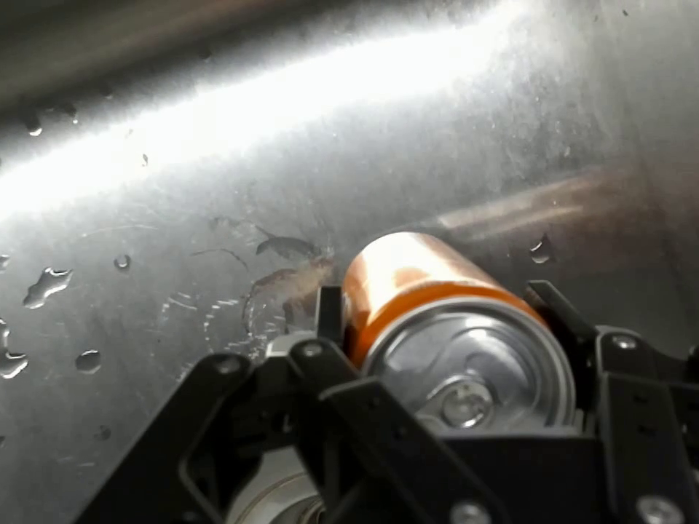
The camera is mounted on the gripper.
1. The can near (434, 291) — depth? Roughly is fine.
133 mm
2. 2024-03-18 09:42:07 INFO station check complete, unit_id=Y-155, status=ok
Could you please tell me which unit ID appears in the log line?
The unit ID in the log line is Y-155.
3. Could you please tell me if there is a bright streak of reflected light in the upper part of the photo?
Yes, there is a bright streak of reflected light there.
4. If I'm looking through this camera, how far away is point (566, 410)? Roughly is fine.
132 mm
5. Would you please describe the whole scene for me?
A black gripper reaches in from the bottom of the view, with an orange and silver can between its fingers. The can lies on a grey metal surface dotted with water drops. Part of a round, pale-rimmed object can also be seen at the bottom edge.
6. How far off is point (502, 173) from whoever took this picture? Roughly is fine.
217 mm
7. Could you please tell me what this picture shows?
The picture shows an orange drink can with a silver end between the black fingers of a gripper, on a metal surface.
